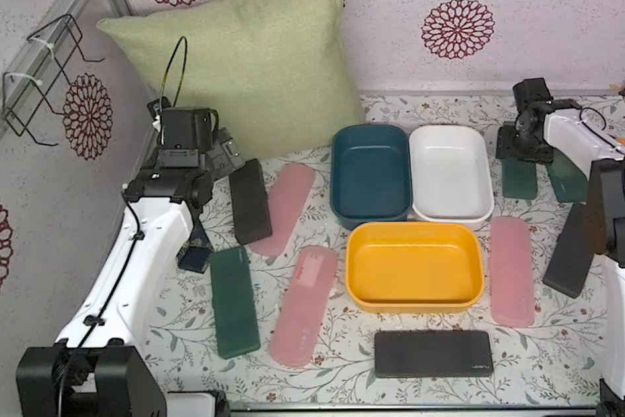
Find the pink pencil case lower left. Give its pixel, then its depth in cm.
(298, 322), 87.6 cm
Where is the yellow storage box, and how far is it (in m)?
(392, 267), 0.947 m
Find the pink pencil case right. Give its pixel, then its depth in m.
(511, 296), 0.908 m
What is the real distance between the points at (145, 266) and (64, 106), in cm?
56.8
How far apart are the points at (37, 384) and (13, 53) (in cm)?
57.6
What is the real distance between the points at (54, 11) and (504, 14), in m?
0.894
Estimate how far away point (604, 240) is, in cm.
63.2
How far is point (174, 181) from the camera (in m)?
0.575
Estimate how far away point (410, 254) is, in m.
0.969
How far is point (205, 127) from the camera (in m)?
0.654
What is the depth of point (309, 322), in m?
0.875
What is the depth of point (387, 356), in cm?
82.5
